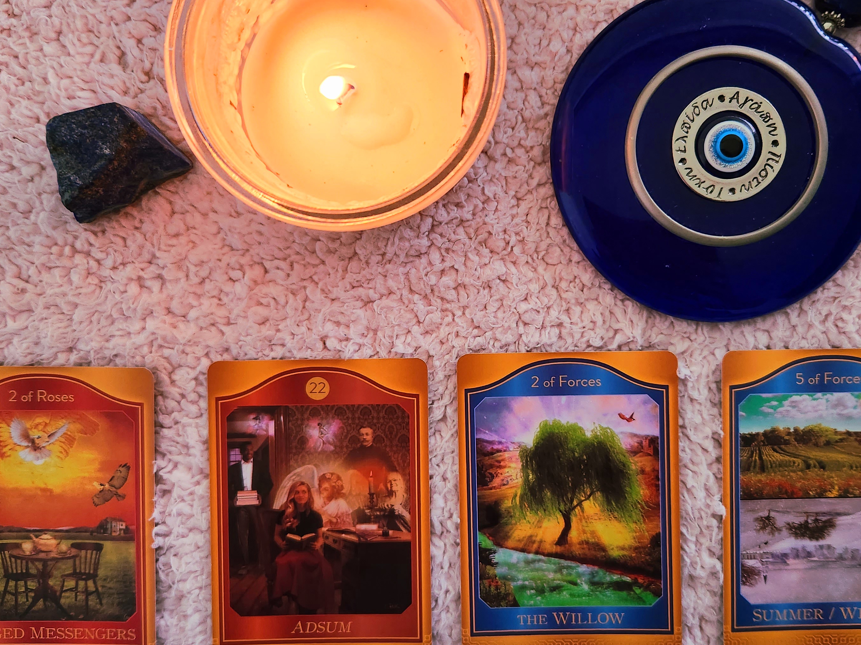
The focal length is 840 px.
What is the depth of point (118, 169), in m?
0.24
